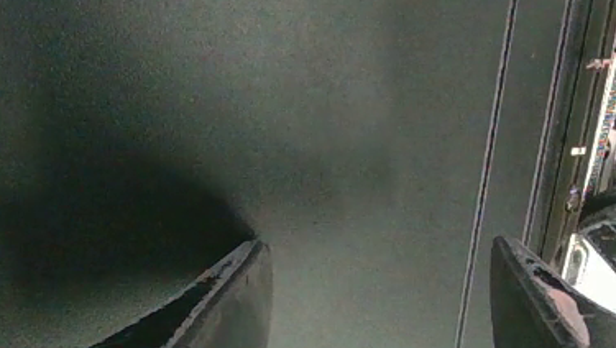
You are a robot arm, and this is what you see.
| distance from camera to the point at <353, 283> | 0.168 meters. |
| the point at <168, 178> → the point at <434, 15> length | 0.067 meters. |
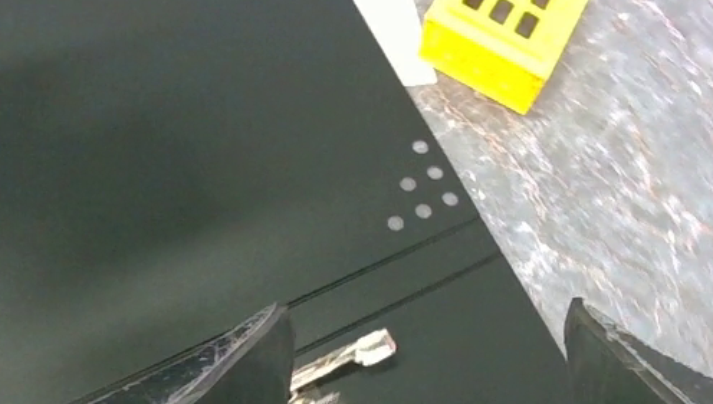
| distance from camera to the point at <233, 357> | 0.108 meters. |
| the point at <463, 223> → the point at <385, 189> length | 0.040 meters. |
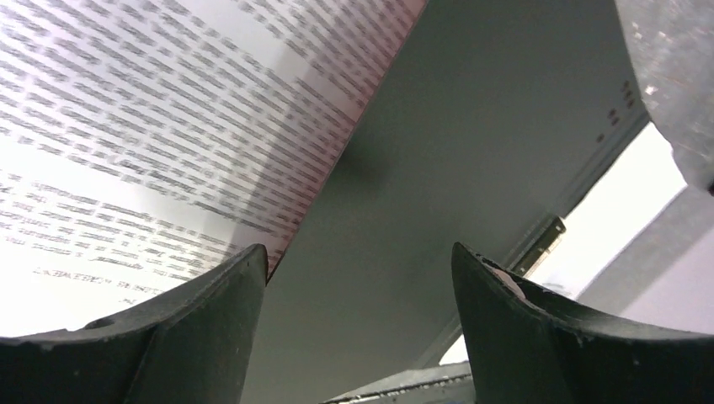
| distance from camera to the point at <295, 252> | 0.181 meters. |
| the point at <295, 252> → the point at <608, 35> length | 0.211 meters. |
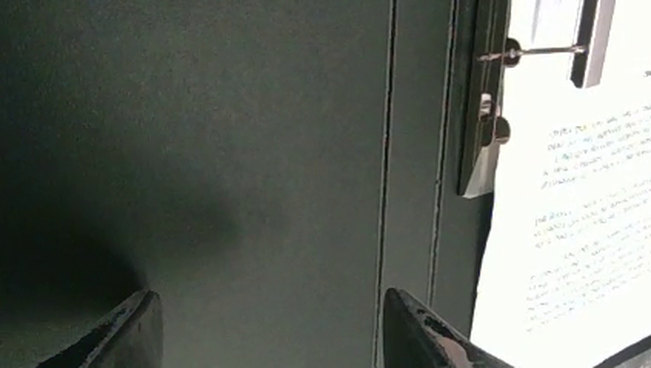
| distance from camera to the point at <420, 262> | 0.203 meters. |
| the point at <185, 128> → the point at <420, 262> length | 0.090 meters. |
